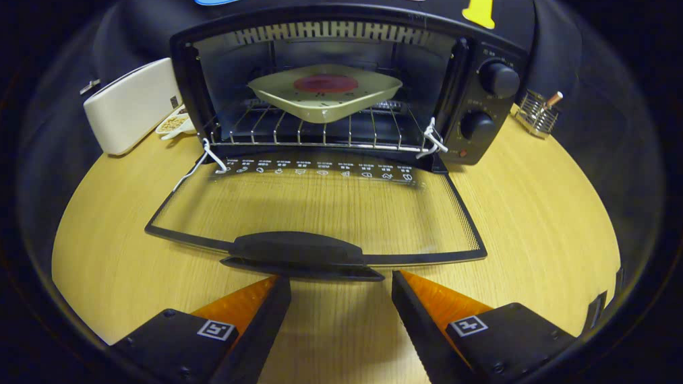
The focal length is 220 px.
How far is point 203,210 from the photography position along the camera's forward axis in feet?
0.657

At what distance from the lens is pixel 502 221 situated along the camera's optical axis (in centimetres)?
19.6

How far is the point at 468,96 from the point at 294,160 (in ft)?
0.675

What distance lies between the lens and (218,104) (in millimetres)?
200

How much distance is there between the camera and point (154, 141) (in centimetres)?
31.0

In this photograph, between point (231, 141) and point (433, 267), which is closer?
point (433, 267)

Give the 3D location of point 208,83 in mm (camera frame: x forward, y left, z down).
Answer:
(168, 135, -126)

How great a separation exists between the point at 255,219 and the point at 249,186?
52mm

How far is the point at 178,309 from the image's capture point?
122mm

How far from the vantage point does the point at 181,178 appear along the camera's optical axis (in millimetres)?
236

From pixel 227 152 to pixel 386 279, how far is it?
0.230 m

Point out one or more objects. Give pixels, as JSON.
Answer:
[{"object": "wooden table", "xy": [541, 220]}, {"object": "wire rack", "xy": [318, 133]}]

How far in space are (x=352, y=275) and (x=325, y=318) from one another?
0.043 m

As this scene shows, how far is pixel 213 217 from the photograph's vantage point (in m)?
0.195

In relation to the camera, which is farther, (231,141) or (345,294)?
(231,141)

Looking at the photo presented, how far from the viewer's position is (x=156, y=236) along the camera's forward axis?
0.522 ft

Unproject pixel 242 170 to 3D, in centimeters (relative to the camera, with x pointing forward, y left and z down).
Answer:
(24.3, 11.7, -2.9)

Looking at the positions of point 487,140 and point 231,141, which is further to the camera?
point 231,141
